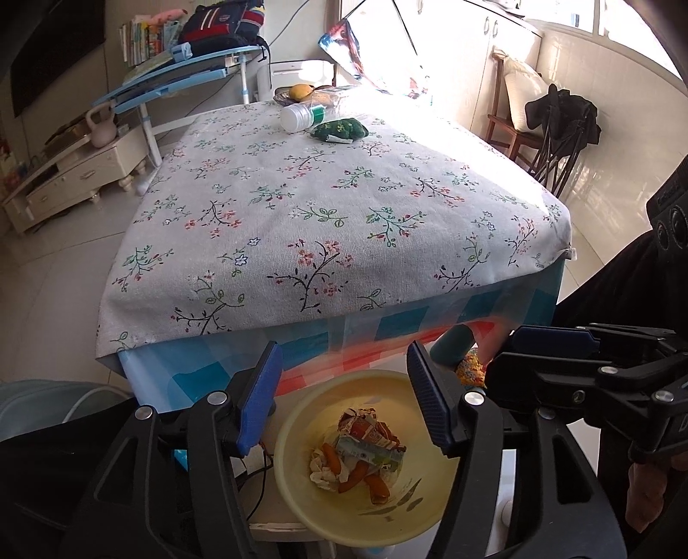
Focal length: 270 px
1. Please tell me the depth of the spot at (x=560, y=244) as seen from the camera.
0.225 m
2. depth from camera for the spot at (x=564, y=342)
0.110 m
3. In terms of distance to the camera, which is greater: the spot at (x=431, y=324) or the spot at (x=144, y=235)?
The spot at (x=431, y=324)
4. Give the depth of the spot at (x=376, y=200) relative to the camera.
0.217 m
